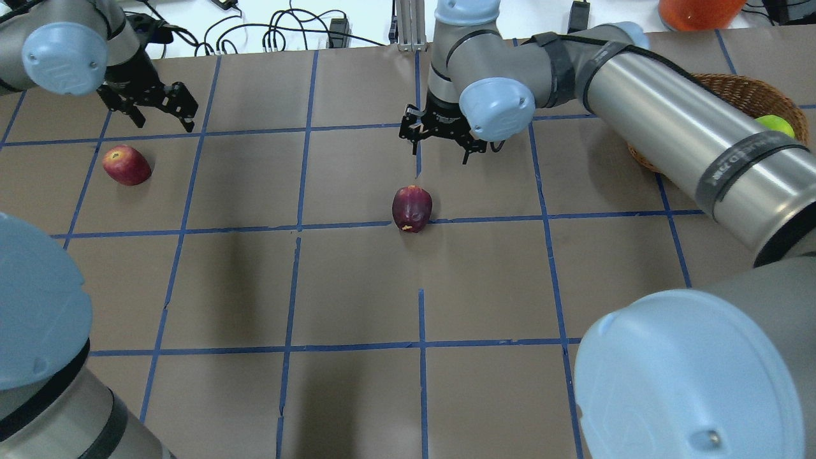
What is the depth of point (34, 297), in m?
0.281
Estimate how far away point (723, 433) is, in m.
0.190
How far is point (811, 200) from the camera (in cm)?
28.5
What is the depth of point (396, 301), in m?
0.823
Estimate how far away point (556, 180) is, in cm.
90.6
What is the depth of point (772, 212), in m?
0.308
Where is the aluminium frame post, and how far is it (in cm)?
(410, 14), 97.6 cm
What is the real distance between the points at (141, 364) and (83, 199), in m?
0.404
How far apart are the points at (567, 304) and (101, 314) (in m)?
0.866
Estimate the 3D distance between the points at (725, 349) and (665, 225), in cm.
74.0
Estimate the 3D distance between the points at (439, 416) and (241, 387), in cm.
34.5
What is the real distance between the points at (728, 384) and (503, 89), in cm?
36.1
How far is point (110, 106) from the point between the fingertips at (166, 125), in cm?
8.7
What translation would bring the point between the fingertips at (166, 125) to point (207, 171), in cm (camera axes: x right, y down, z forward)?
1.0, 6.6, 14.4
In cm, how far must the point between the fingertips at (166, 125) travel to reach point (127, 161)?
17.0
